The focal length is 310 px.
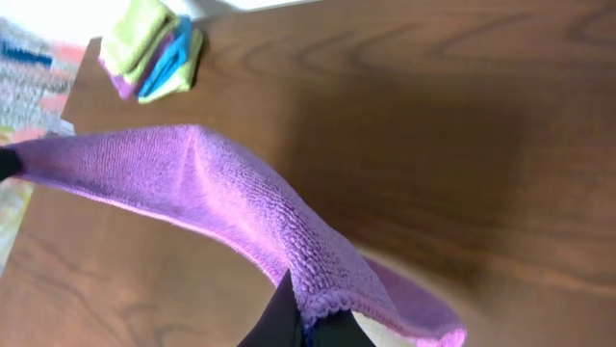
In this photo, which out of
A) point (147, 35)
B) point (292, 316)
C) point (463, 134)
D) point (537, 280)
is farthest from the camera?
point (147, 35)

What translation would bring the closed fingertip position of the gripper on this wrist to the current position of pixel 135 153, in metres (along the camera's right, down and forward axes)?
(-0.120, -0.048, 0.125)

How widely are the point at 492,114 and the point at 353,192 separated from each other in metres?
0.174

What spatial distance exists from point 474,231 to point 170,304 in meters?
0.443

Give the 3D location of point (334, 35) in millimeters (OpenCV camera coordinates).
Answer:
(43, -201, 458)

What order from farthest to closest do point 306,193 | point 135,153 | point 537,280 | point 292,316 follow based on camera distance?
point 306,193
point 537,280
point 135,153
point 292,316

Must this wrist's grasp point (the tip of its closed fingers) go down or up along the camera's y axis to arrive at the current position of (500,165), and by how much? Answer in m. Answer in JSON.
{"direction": "up", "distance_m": 0.042}

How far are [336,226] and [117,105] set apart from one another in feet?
1.977

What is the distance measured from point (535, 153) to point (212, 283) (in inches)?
17.04

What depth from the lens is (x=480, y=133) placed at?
13.11 inches

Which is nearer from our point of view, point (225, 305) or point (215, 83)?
point (225, 305)

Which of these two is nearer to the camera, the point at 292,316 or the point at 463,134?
the point at 292,316

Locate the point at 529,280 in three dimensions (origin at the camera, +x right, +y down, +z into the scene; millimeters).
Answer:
(206, 99, 284)

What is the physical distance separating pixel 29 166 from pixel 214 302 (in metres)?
0.306

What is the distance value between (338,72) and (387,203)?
198 mm

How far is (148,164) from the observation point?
0.711ft

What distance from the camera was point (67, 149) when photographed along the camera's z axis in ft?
0.731

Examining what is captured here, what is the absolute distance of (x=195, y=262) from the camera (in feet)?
1.575

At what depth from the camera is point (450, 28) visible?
37.7cm

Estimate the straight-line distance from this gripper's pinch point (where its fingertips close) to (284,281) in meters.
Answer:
0.017

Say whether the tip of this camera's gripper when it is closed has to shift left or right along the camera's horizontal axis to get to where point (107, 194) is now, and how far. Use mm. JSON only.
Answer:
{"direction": "left", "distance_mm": 139}

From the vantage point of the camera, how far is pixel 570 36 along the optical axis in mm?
316

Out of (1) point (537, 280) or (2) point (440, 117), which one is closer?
(1) point (537, 280)

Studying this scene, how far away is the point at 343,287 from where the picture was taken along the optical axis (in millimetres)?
78

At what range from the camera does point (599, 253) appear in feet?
0.875

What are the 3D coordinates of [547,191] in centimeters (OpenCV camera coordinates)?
(23.0, 1.8, 29.4)

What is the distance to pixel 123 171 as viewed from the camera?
0.220 meters
